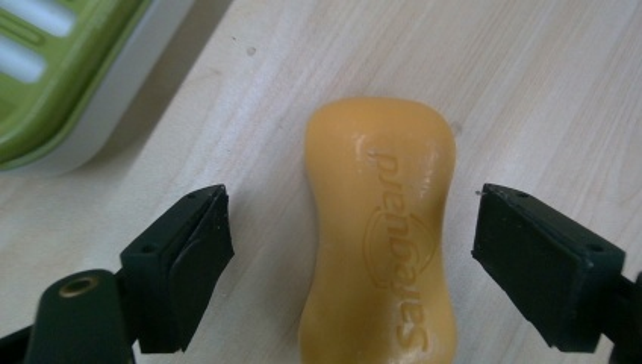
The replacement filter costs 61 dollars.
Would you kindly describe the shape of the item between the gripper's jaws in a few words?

Rounded, with a narrower middle

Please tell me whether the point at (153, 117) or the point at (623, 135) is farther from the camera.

It's the point at (623, 135).

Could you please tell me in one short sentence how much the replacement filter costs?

The replacement filter costs 61 dollars.

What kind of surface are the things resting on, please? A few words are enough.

A light wood-grain surface

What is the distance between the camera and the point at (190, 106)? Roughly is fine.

116 mm from the camera.

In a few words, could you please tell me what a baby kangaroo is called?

A joey

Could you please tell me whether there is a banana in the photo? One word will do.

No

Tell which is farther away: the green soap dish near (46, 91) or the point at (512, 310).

Looks like the point at (512, 310).

